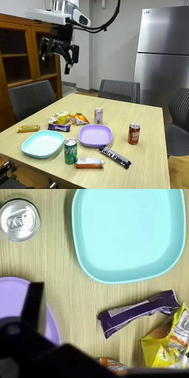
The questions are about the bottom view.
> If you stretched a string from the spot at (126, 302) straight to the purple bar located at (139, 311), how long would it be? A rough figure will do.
4 cm.
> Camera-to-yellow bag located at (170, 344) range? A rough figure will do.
62 cm.
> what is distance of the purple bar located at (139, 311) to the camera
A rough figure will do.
59 cm.
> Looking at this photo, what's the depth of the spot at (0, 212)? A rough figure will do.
42 cm.
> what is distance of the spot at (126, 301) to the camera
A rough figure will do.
62 cm.
